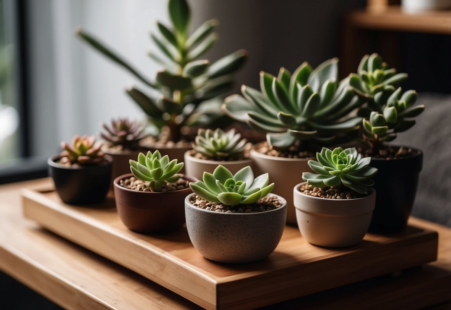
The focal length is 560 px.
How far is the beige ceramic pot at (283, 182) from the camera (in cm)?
88.2
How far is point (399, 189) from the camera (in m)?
0.825
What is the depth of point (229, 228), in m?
0.689
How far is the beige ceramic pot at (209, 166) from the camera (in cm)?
90.1
